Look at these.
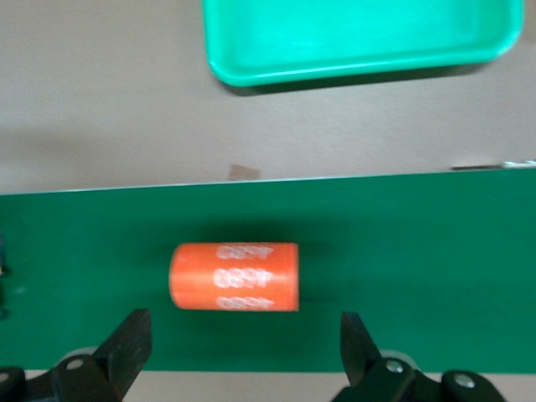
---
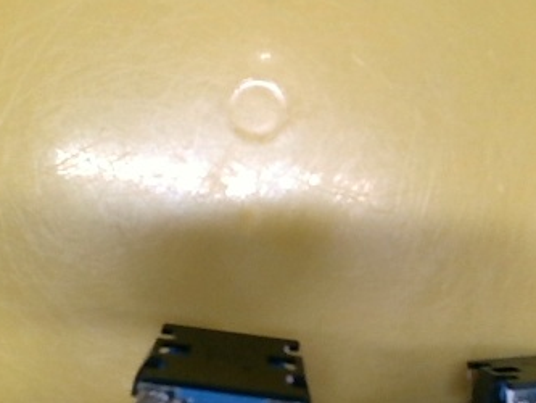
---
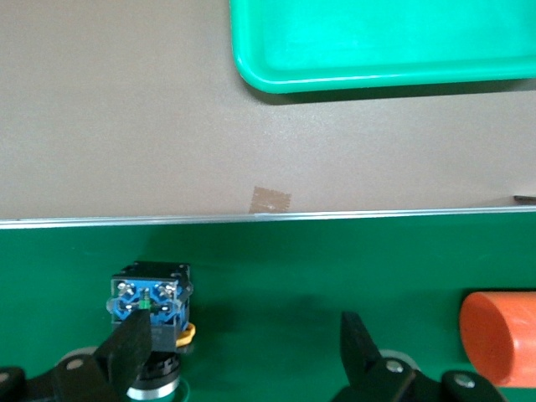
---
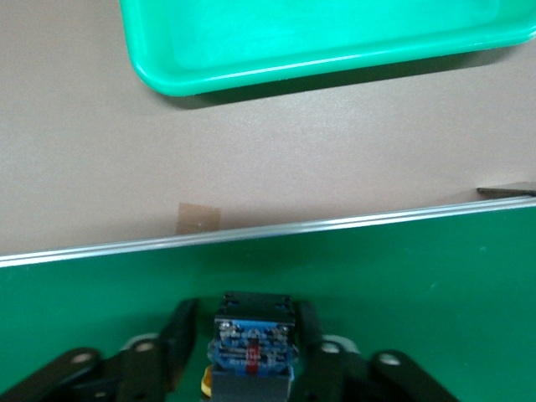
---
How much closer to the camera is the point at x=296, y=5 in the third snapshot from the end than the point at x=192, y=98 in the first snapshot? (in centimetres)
13.9 centimetres.
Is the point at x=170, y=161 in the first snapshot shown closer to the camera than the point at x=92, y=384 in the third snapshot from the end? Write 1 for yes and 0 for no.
0
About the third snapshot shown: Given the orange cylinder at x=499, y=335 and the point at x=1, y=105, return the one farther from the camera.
The point at x=1, y=105.
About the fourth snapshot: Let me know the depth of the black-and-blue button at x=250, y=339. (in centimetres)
13.2 centimetres.
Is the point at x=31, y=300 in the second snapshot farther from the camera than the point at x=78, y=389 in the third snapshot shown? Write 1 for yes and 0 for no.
1
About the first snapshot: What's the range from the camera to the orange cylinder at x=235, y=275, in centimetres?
17.3 centimetres.
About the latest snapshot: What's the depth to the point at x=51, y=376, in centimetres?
9.9 centimetres.
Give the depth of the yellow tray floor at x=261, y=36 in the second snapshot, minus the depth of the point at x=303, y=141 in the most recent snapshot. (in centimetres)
-5.1 centimetres.
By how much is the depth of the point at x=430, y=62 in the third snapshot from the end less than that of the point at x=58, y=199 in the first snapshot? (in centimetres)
8.6 centimetres.
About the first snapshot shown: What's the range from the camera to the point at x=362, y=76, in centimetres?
29.0 centimetres.
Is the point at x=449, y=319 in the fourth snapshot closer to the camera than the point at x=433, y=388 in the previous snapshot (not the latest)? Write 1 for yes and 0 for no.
0
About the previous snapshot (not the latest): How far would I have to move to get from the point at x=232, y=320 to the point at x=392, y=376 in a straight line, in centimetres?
11.0 centimetres.
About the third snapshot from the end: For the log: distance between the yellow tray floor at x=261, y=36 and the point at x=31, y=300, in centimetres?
9.3 centimetres.
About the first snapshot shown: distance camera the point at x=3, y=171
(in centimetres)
33.1 centimetres.
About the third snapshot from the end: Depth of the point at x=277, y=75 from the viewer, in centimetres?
16.7 centimetres.
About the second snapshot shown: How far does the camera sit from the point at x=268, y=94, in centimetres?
16.6 centimetres.
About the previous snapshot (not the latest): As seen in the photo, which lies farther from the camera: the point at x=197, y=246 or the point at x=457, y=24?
The point at x=457, y=24.
